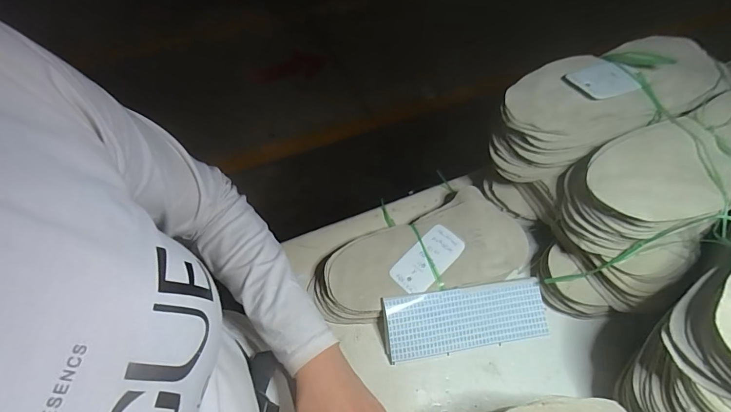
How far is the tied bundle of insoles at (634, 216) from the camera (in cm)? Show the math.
Opposite edges: (730, 91), (546, 299)
Real size ≈ 32.6 cm
Apparent size = √((730 − 546)² + (299 − 91)²) = 278 px
Focal length ≈ 390 px
Depth = focal length × real size ÷ apparent size = 390 × 32.6 ÷ 278 = 45.7 cm
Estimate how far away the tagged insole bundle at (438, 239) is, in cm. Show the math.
Opposite edges: (321, 311), (515, 220)
Real size ≈ 28.0 cm
Apparent size = √((515 − 321)² + (311 − 220)²) = 214 px
Depth = focal length × real size ÷ apparent size = 390 × 28.0 ÷ 214 = 51.0 cm
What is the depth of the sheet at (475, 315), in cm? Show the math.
Opposite edges: (382, 333), (543, 303)
Real size ≈ 20.3 cm
Apparent size = √((543 − 382)² + (333 − 303)²) = 164 px
Depth = focal length × real size ÷ apparent size = 390 × 20.3 ÷ 164 = 48.3 cm
